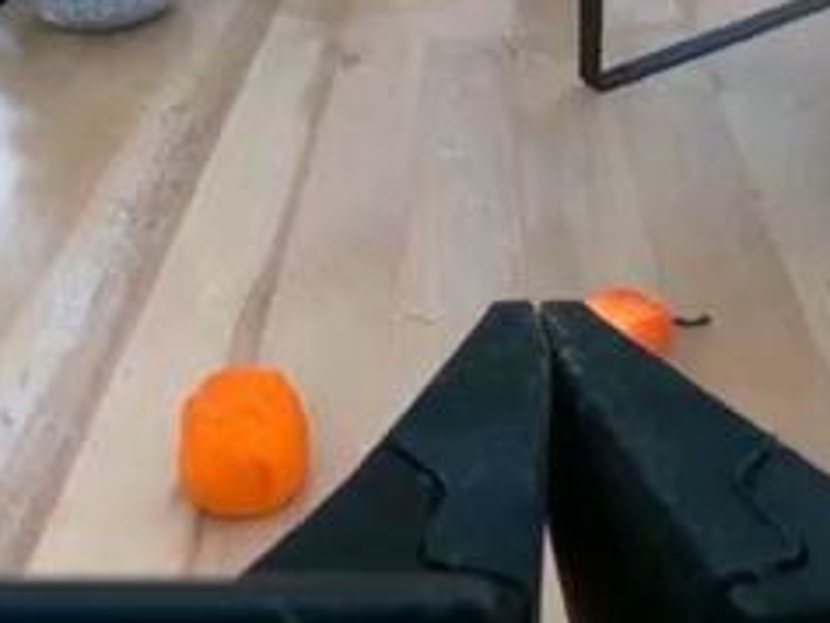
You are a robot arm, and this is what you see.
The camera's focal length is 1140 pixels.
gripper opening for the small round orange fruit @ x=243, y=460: 3.5 cm
